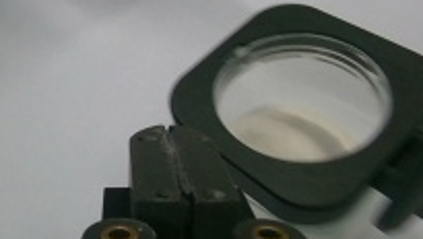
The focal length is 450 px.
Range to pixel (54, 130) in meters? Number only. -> 0.264
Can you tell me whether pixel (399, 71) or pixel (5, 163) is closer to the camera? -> pixel (399, 71)
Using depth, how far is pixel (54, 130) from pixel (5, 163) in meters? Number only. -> 0.036
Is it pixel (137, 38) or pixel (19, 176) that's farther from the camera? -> pixel (137, 38)
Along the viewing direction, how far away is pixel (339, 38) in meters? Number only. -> 0.173
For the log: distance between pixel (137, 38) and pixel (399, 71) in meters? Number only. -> 0.185
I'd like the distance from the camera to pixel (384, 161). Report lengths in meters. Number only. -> 0.145
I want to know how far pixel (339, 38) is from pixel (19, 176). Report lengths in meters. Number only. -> 0.184
